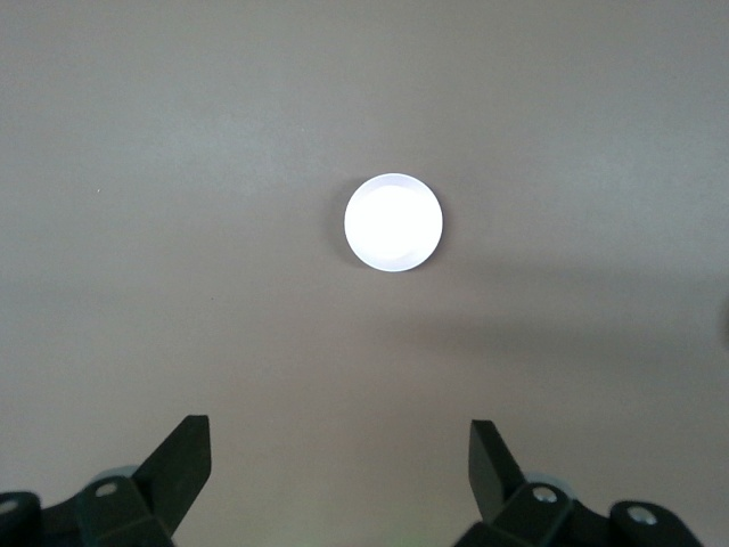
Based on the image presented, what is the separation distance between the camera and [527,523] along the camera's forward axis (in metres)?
0.096

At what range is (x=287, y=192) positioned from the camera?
0.581 metres

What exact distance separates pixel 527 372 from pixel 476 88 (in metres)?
0.382

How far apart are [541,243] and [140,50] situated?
57.4 centimetres

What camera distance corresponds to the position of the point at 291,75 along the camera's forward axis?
0.557 metres

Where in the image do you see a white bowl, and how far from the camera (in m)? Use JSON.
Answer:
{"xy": [393, 222], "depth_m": 0.574}

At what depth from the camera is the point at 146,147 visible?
1.891 ft

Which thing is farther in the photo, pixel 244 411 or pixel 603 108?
pixel 244 411

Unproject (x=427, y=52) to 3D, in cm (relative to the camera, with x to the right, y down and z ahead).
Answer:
(7.5, -28.2, 54.9)

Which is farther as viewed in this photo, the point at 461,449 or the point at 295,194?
the point at 461,449

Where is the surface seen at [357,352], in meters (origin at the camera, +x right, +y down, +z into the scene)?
(-0.015, 0.103, 0.612)

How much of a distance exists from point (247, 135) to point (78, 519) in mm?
538

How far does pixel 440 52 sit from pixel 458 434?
0.511 metres

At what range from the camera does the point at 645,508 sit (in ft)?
0.333

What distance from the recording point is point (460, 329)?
60.3 cm

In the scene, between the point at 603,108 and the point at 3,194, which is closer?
the point at 603,108

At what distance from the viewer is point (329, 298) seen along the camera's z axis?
23.69 inches

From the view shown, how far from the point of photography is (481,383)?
0.613m
